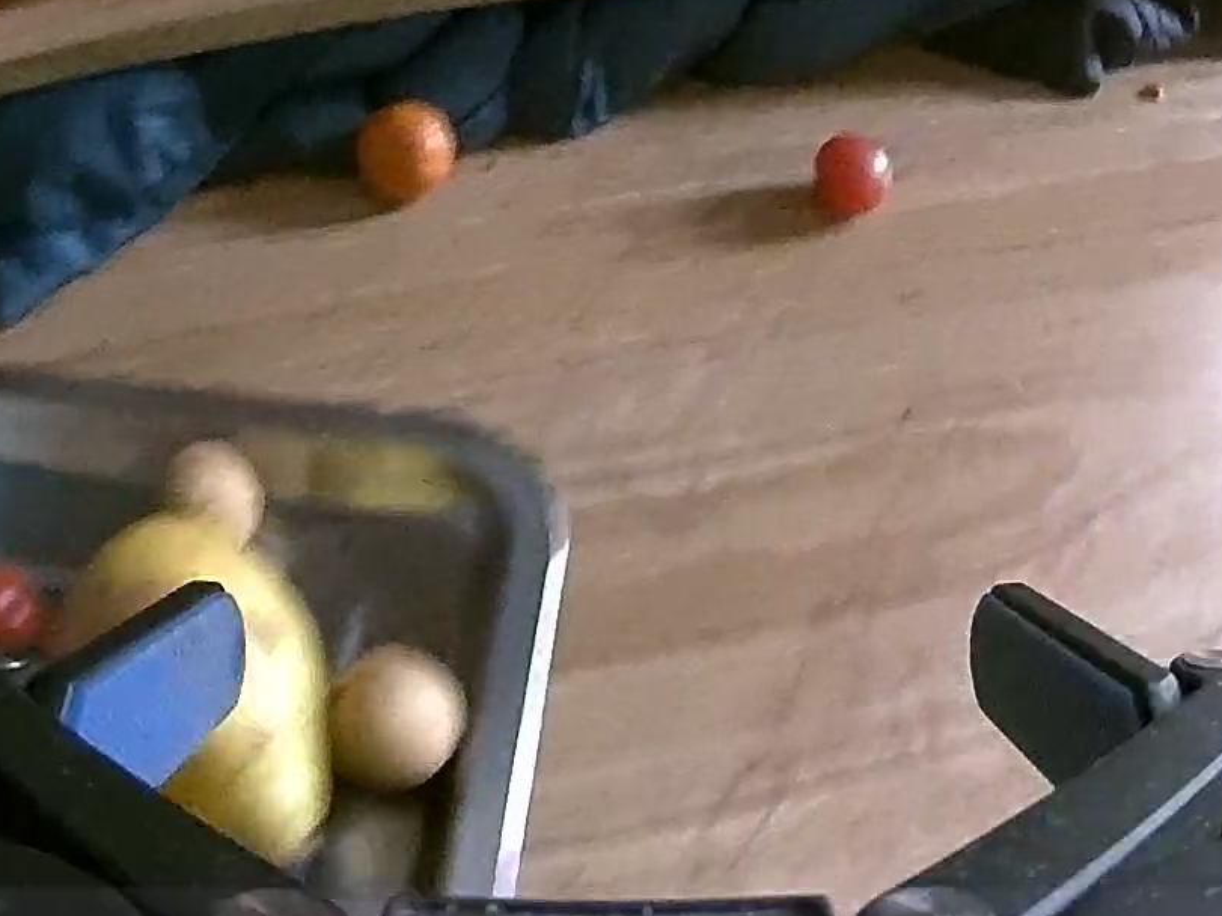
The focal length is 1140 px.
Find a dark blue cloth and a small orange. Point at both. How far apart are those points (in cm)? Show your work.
Dark blue cloth: at (67, 187), depth ≈ 32.4 cm
Small orange: at (404, 152), depth ≈ 33.6 cm
Difference in the image plane ≈ 10.8 cm
Depth difference = 33.6 − 32.4 = 1.2 cm
Straight-line distance = √(difference in the image plane² + depth difference²) = √(10.8² + 1.2²) = 10.9 cm
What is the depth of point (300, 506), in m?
0.270
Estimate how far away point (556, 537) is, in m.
0.250
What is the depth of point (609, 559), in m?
0.259
